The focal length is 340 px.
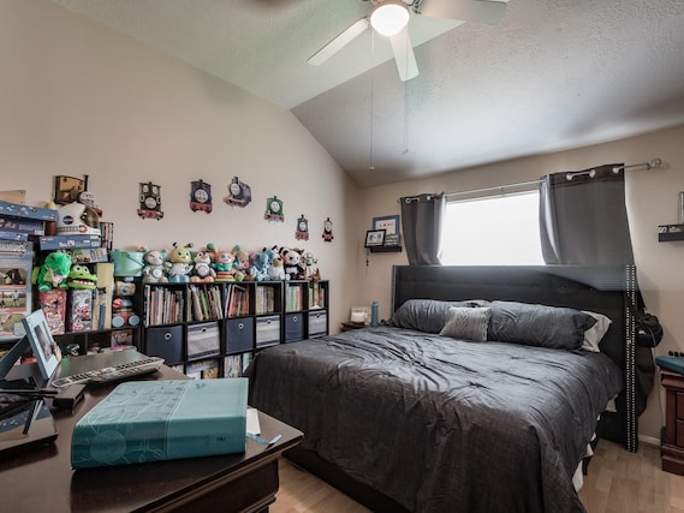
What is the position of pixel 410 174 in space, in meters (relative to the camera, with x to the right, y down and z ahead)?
(0.77, -0.93, 3.86)

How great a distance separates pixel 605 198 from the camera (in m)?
2.72

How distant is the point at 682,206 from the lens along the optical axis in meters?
2.52

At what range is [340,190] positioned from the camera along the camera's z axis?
410 cm

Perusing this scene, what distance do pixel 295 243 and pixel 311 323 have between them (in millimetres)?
854

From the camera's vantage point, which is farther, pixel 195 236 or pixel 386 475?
pixel 195 236

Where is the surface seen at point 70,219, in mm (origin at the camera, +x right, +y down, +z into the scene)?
(-1626, -223, 1944)

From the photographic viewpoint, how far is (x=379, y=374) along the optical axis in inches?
70.6

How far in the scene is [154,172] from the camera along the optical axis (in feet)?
8.08

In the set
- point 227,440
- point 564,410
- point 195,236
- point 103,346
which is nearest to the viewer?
point 227,440

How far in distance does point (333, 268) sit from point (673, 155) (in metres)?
3.03

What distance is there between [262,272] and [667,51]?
312 centimetres

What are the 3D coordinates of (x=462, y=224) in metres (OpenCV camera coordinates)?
(1.26, -0.34, 3.60)

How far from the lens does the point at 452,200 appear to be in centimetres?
363

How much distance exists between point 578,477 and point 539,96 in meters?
2.43

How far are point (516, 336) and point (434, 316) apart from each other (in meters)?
0.70

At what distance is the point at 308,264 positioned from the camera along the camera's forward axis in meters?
3.53

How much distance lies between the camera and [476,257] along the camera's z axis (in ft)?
11.4

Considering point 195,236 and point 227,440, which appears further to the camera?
point 195,236

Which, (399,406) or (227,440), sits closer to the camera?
(227,440)

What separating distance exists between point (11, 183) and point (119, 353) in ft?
4.39

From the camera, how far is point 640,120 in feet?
8.39

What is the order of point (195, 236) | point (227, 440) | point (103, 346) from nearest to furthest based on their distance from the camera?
point (227, 440) < point (103, 346) < point (195, 236)
